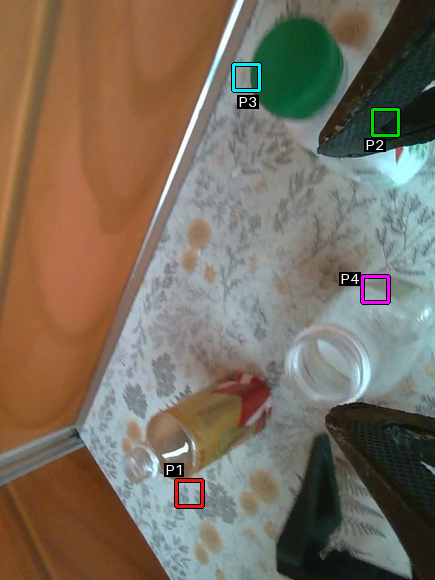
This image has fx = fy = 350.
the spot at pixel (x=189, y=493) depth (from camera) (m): 0.522
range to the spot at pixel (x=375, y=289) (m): 0.225
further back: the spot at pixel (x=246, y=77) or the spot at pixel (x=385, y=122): spot at pixel (x=246, y=77)
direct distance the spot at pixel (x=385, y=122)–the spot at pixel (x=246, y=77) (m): 0.382
